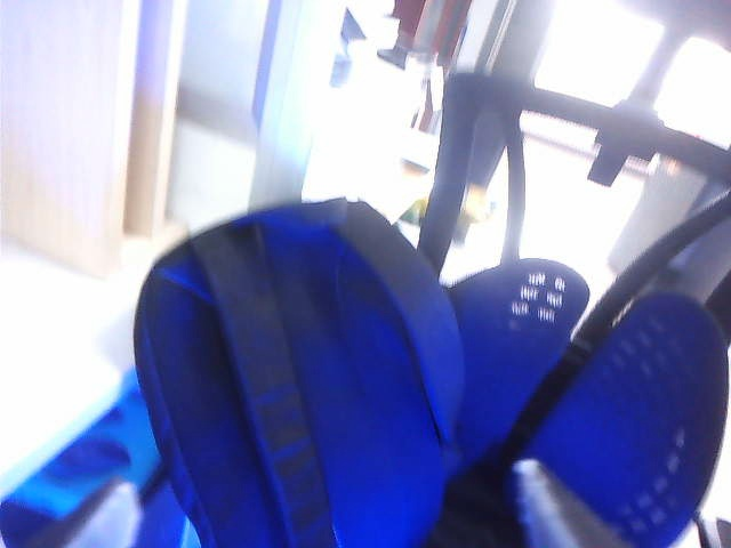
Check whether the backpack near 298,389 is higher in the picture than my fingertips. yes
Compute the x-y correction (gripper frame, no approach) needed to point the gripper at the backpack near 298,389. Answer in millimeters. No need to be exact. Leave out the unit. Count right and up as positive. (-60, -227)
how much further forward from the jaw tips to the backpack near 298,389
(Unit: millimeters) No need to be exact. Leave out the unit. 281
